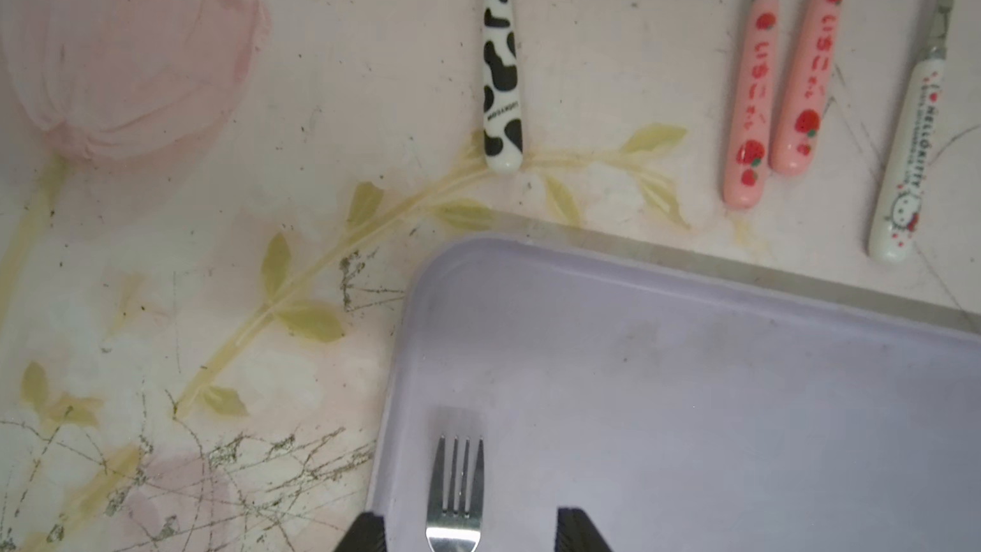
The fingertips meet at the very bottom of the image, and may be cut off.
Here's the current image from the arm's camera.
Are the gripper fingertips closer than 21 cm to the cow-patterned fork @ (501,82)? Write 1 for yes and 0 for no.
1
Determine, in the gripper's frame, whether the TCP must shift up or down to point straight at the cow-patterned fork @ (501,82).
up
